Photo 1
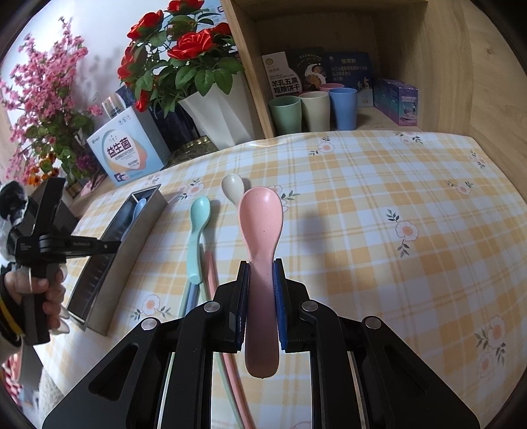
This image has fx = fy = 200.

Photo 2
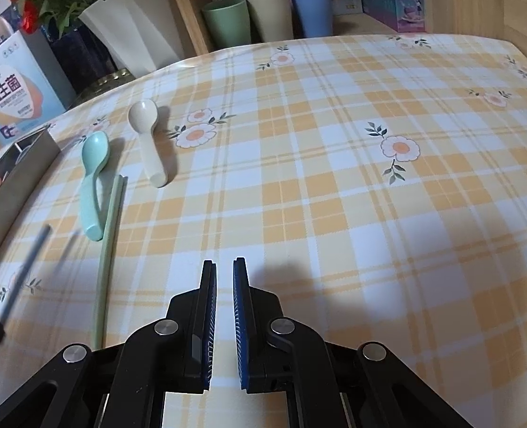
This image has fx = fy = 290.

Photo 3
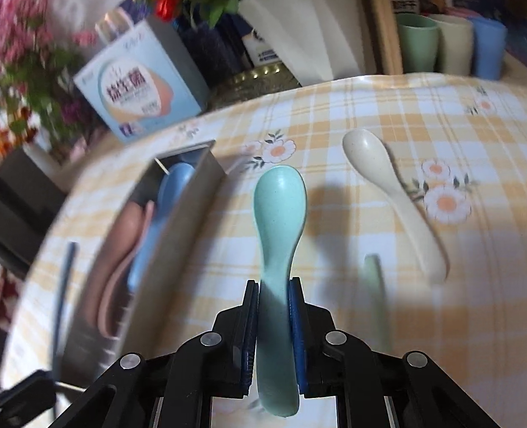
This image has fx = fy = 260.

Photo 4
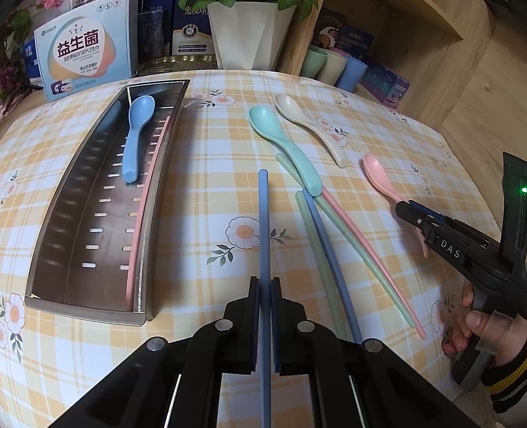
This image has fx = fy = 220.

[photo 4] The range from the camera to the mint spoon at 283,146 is 0.227 m.
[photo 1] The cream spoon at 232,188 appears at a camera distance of 0.316 m.
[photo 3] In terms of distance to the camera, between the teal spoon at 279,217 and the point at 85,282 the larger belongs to the point at 85,282.
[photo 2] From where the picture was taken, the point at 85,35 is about 0.503 m away.
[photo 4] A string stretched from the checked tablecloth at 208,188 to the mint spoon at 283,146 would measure 0.091 m.
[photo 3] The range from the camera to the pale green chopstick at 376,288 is 0.150 m.
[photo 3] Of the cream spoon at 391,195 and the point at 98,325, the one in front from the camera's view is the cream spoon at 391,195.
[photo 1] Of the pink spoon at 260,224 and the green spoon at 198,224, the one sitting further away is the green spoon.
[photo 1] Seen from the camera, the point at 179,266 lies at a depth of 0.250 m.
